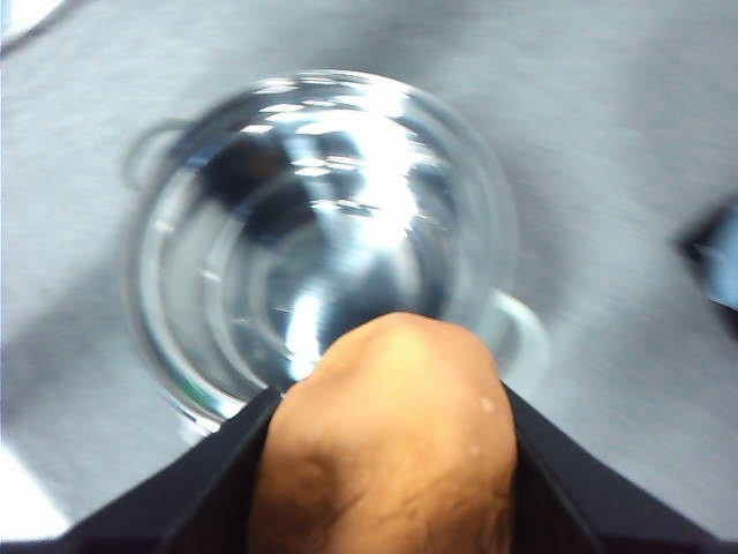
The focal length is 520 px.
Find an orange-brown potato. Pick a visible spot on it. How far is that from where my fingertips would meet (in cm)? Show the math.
Where the fingertips would meet: at (382, 400), depth ≈ 12.3 cm
Orange-brown potato: at (390, 455), depth ≈ 8.1 cm
Ahead = object depth − fingertip depth = 8.1 − 12.3 = -4.2 cm
Right of the fingertips ≈ 0.1 cm
Down from the fingertips ≈ -0.2 cm
Total distance = √(ahead² + right² + down²) = √((-4.2)² + 0.1² + (-0.2)²) = 4.2 cm
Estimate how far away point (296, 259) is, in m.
0.434
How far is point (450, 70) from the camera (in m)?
0.494
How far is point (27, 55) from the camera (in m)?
0.561
